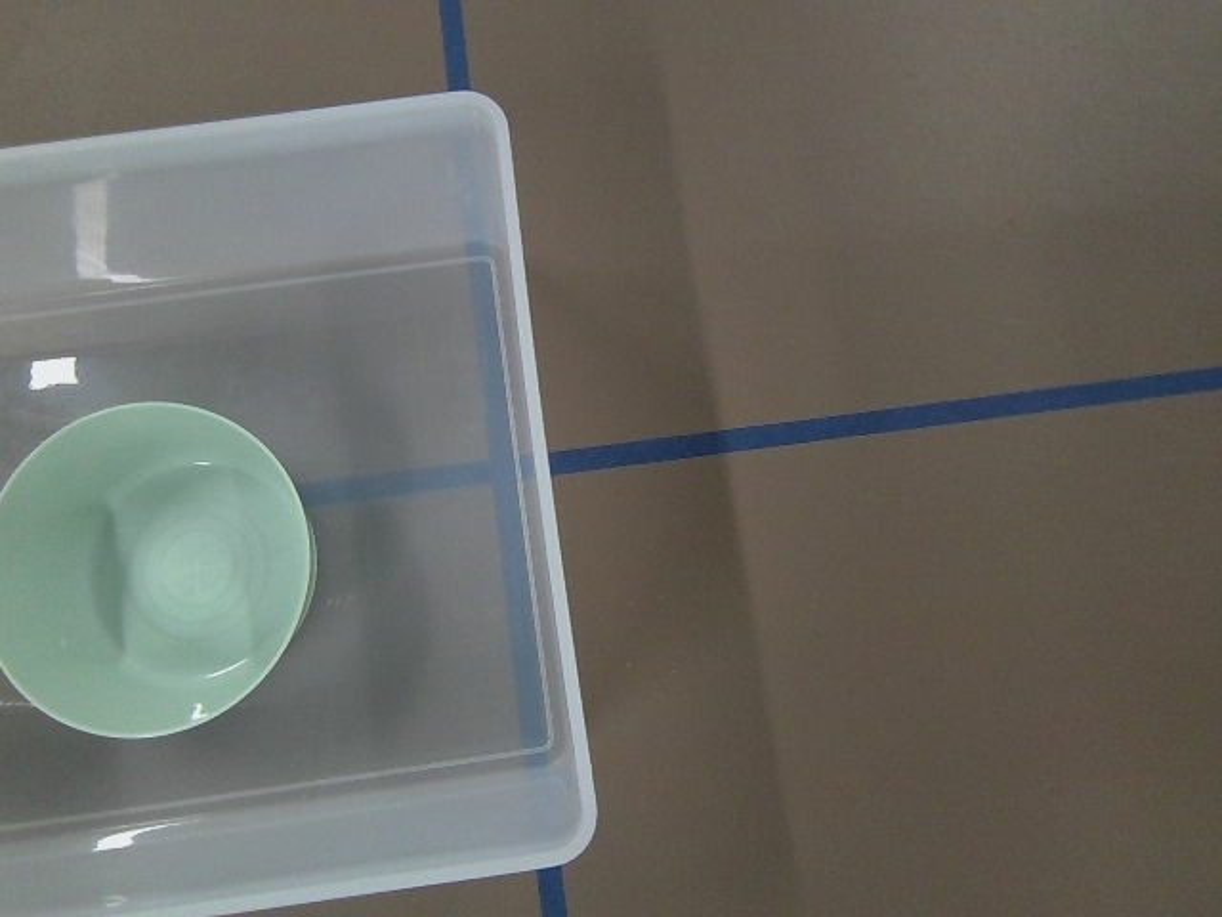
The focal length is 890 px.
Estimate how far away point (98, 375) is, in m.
0.377
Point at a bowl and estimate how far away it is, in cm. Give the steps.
Position in the image: (151, 568)
Edge pixels: (158, 402), (158, 736)
Size in the image = 736 - 402 = 334 px
True size: about 12.4 cm
Distance from the camera = focal length * true size / size in the image = 890 * 12.4 / 334 = 33.0 cm
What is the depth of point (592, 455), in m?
0.376
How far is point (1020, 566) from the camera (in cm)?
37.3
